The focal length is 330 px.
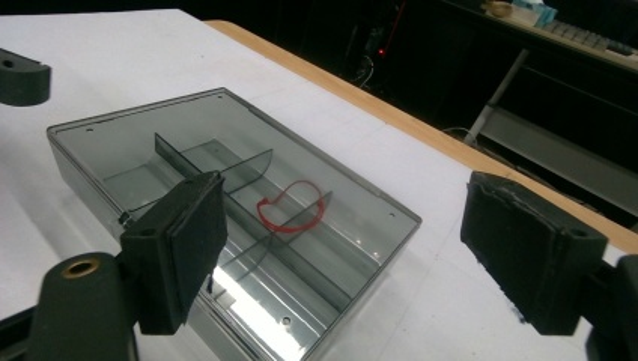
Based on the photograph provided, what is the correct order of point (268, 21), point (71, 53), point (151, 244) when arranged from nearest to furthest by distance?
1. point (151, 244)
2. point (71, 53)
3. point (268, 21)

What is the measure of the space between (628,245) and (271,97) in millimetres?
418

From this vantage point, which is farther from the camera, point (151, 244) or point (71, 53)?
point (71, 53)

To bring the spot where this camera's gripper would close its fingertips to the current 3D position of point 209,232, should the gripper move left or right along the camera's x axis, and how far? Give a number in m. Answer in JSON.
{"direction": "left", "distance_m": 0.037}

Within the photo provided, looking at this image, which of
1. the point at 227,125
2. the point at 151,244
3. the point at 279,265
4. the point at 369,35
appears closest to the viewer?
the point at 151,244

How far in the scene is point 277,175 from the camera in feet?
0.847

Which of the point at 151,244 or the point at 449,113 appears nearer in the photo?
the point at 151,244

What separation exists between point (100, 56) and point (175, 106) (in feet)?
0.645

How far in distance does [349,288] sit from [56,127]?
191mm

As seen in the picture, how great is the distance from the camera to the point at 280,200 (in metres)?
0.246

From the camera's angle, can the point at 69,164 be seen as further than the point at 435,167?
No

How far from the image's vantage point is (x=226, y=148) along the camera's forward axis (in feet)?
0.920

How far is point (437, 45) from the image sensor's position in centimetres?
157.1

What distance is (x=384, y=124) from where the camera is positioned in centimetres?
39.0

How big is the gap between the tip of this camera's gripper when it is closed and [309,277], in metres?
0.088

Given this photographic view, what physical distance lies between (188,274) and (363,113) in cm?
35.1

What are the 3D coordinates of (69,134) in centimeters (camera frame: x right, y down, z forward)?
(-14.1, -2.6, 18.4)

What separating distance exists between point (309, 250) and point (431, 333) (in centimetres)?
8.8

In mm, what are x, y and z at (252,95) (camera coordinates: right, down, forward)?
(-74, -95, 366)

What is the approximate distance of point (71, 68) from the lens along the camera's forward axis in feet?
1.042

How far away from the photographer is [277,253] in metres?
0.195

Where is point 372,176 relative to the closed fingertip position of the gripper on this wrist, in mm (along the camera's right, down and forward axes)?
(41, -10, 189)

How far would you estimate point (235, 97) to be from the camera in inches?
10.17

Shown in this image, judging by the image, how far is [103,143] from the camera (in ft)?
0.667

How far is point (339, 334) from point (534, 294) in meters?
0.128

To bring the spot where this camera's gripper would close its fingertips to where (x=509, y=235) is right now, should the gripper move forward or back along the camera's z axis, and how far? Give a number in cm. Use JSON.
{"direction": "back", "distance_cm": 3.4}

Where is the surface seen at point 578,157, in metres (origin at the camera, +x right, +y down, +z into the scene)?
(1.081, -0.097, 1.348)
